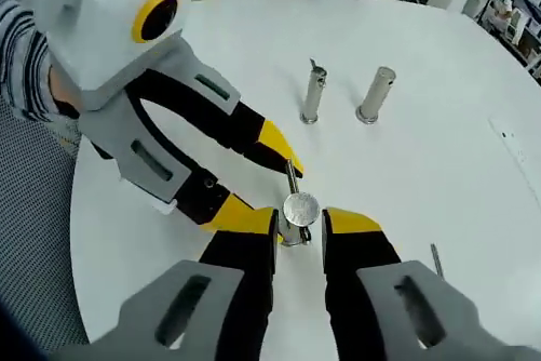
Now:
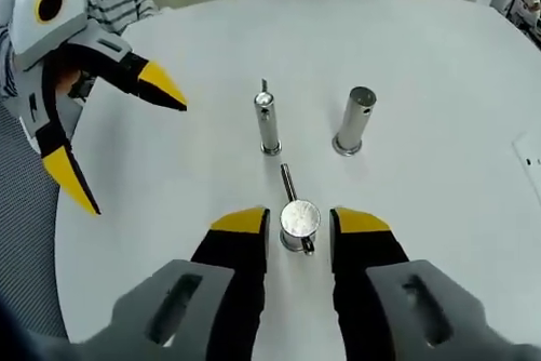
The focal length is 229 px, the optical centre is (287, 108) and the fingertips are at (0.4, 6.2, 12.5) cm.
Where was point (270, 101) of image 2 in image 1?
[324, 73]
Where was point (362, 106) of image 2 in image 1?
[386, 79]
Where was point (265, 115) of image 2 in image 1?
[320, 84]
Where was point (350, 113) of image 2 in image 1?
[375, 86]
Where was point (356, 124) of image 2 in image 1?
[379, 94]
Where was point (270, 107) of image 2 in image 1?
[324, 78]
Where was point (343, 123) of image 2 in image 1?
[368, 94]
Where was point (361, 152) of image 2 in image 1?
[378, 122]
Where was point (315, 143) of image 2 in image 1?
[342, 115]
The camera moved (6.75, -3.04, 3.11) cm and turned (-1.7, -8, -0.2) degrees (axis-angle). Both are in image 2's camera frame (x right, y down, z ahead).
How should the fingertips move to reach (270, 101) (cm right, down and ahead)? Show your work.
In image 1: (324, 73)
Lens distortion: small
Without the rotation = (324, 73) rotated by (1.7, 8, 0.2) degrees = (358, 65)
Shift in x = 358 - 270 = 88 px
Pixels from centre = 358 - 287 = 71 px
Depth = (focal length * move right - pixels from centre * move ahead) / shift = (229 * 6.75 - 71 * 3.11) / 88 = (1545.75 - 220.81) / 88 = 1324.94 / 88 = 15.1 cm
Right of the camera = (x - centre x) * depth / focal length = (270 - 287) * 15.1 / 229 = -1.1 cm
Down from the camera = (y - centre y) * depth / focal length = (101 - 108) * 15.1 / 229 = -0.5 cm
Offset = (right, down, depth) - fingertips = (-1.1, -0.5, 15.1) - (0.4, 6.2, 12.5) = (-1.5, -6.7, 2.6) cm
Between the fingers? no
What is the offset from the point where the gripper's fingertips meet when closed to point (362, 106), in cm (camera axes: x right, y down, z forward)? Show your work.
In image 1: (386, 79)
Lens distortion: too large to triangulate
Depth by eye ≈ 15.2 cm
Right of the camera ≈ 5.2 cm
Down from the camera ≈ -0.1 cm
Offset = (right, down, depth) - fingertips = (5.2, -0.1, 15.2) - (0.4, 6.2, 12.5) = (4.8, -6.3, 2.7) cm
Between the fingers? no
